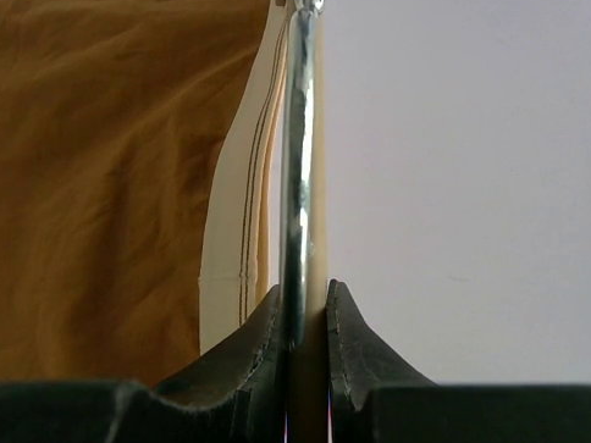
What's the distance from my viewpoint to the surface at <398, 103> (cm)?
Around 62.4 centimeters.
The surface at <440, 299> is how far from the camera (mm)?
Around 628 millimeters.
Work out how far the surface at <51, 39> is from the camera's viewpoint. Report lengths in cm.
Around 23.1 centimeters.
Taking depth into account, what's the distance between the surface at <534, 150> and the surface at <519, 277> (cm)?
Around 16.1 centimeters.
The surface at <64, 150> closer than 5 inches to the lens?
No.
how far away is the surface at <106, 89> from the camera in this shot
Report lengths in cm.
Around 21.6 centimeters.
